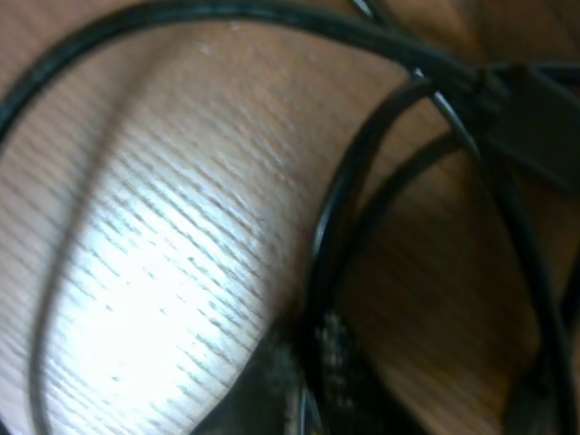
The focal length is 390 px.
1. Next, the distance between the spot at pixel (388, 285) and the black plug seen at (544, 121). [inches] Answer in JSON.
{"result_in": 1.9}
2. As seen in the photo, which lies farther from the camera: the spot at pixel (18, 290) or the black plug seen at (544, 121)? Answer in JSON.
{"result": "spot at pixel (18, 290)"}
3. Estimate how far from the lens the spot at pixel (388, 285) is. [inches] Answer in JSON.
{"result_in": 3.7}
4. Of the two, the spot at pixel (534, 143) and the spot at pixel (172, 311), which is closest to the camera? Answer in JSON.
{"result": "spot at pixel (534, 143)"}
5. distance from camera to the spot at pixel (494, 354)? [inches] Answer in JSON.
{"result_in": 3.7}
6. how about the spot at pixel (535, 134), is it farther than 2.1 inches from the camera
Answer in JSON.
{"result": true}
7. Does the spot at pixel (572, 228) sit beyond the 7 inches mark from the camera? Answer in JSON.
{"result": false}
